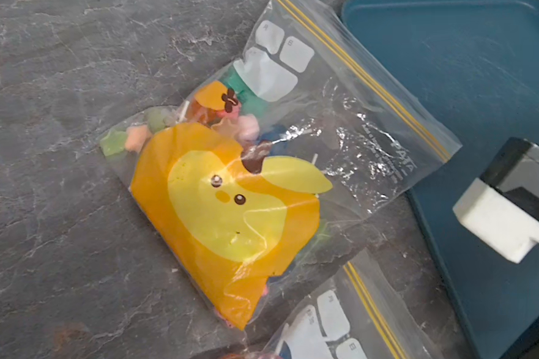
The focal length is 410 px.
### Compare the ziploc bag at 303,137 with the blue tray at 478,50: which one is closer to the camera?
ziploc bag

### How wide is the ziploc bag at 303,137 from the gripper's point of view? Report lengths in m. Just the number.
0.199

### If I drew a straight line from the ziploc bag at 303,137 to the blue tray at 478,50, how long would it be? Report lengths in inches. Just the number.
10.3

